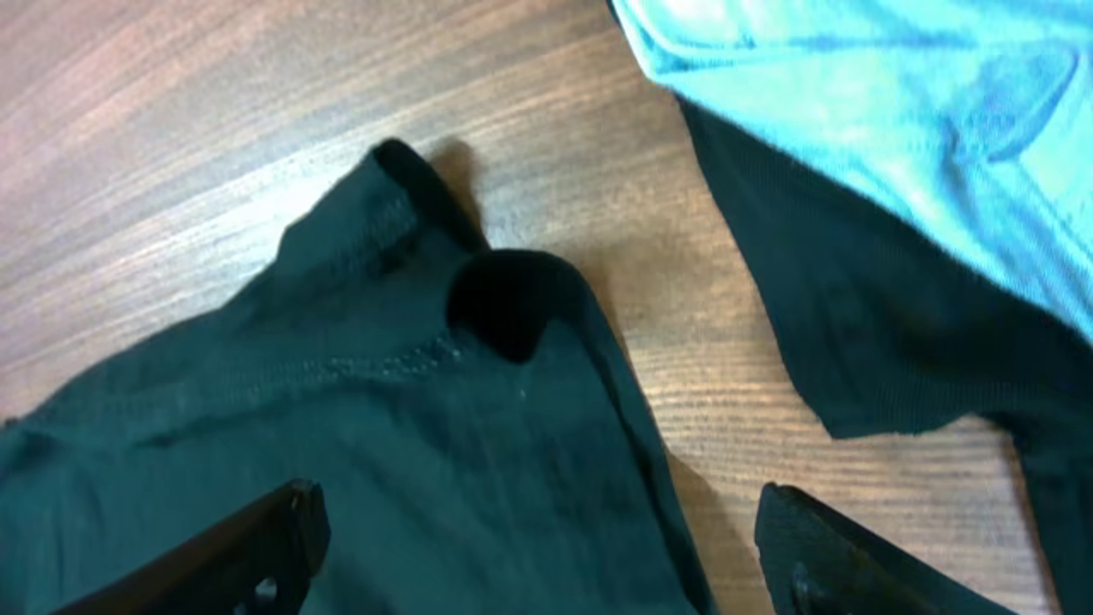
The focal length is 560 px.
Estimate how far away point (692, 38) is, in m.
0.128
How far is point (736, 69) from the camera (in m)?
0.126
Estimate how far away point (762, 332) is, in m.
0.159
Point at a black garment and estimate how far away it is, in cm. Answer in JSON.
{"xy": [912, 347], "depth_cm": 13.4}
